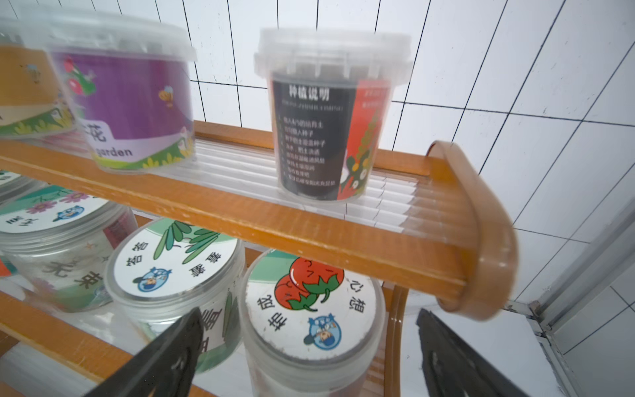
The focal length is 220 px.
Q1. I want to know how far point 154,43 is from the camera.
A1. The depth is 104 mm.

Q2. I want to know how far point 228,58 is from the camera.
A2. The depth is 362 mm.

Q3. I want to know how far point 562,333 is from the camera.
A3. The depth is 367 mm.

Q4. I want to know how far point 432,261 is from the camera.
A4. The depth is 81 mm.

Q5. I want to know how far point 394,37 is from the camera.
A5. The depth is 285 mm.

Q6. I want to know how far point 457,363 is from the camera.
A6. The depth is 71 mm.

